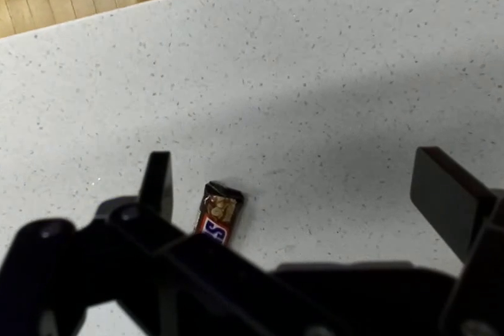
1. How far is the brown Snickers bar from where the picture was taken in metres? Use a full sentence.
Seen from the camera, the brown Snickers bar lies at a depth of 0.363 metres.
